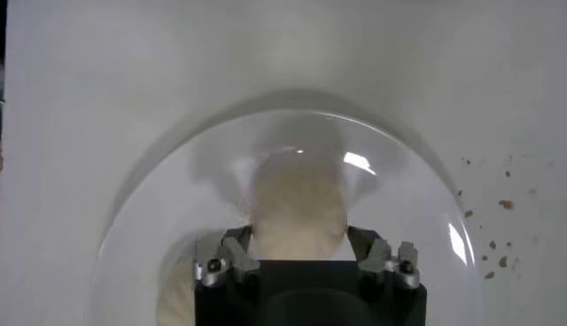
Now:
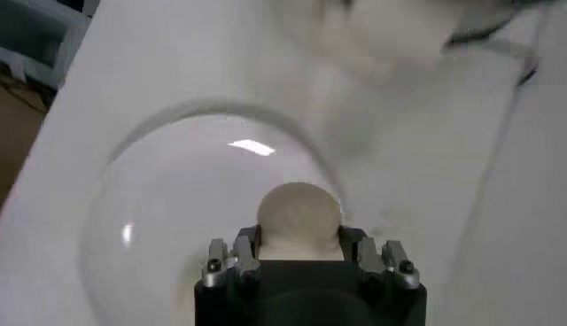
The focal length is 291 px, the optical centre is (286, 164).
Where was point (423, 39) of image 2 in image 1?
out of view
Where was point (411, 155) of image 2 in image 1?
[516, 85]
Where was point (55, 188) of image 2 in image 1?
[45, 307]
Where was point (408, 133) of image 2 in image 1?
[501, 54]
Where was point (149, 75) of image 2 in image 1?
[111, 110]
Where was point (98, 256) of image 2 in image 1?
out of view
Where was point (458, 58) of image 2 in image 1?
out of view
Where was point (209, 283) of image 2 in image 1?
on the gripper
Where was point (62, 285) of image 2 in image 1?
out of view
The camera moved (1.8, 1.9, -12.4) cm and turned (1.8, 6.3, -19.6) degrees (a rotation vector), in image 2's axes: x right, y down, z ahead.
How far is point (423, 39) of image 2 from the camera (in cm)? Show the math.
Match in image 1: out of view, so can't triangulate
Depth by eye ≈ 21.1 cm
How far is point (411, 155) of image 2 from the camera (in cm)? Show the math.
Match in image 1: (516, 85)
Lens distortion: small
Corrected for the turn = (516, 85) rotated by (-1.8, -6.3, 19.6) degrees = (478, 170)
Disparity in x = 478 - 411 = 67 px
Pixels from centre = 478 - 286 = 192 px
Depth = (focal length · move right - pixels from centre · move ahead) / disparity = (291 · 1.8 - 192 · (-12.4)) / 67 = (523.8 - (-2380.8)) / 67 = 2904.6 / 67 = 43.4 cm
